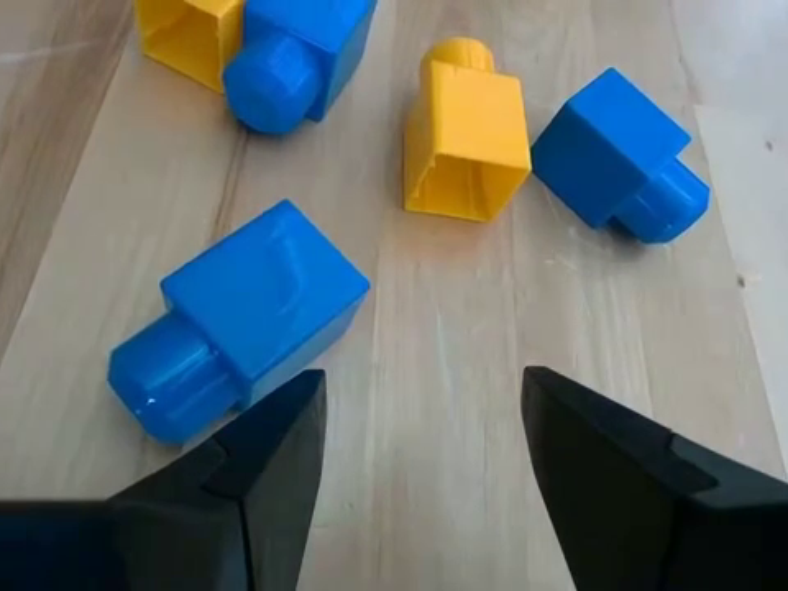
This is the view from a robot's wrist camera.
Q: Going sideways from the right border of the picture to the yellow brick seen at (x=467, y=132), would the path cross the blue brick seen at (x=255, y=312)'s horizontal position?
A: no
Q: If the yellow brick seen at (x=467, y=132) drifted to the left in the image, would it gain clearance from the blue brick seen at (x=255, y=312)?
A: no
